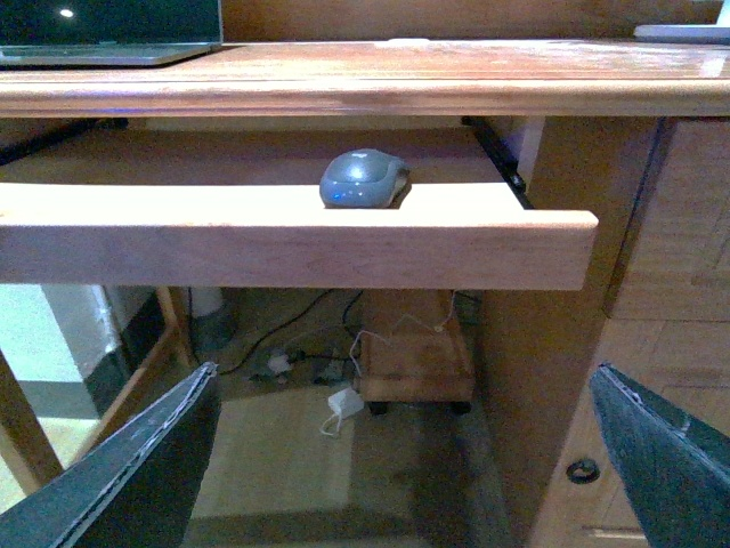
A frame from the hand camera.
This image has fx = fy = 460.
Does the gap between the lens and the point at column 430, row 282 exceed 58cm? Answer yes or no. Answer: no
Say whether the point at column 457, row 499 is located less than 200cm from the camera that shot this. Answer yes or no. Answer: yes
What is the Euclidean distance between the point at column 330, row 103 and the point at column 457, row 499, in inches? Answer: 33.2in
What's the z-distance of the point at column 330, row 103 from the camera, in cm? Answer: 36.3cm
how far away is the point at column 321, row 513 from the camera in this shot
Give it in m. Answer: 0.903m
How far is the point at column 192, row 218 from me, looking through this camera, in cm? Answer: 26.7cm
